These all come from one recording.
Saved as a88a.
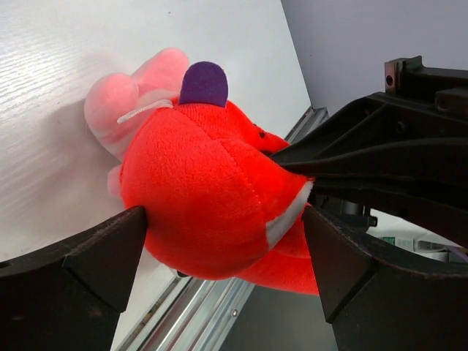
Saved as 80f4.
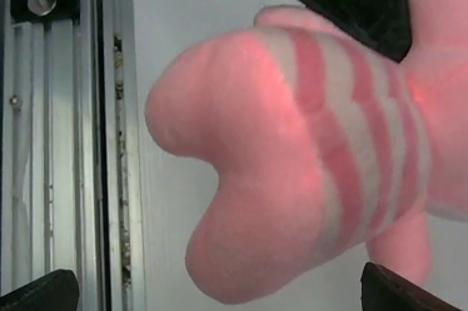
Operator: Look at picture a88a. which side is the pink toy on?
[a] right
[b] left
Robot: b
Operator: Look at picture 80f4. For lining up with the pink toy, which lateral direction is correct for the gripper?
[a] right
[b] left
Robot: a
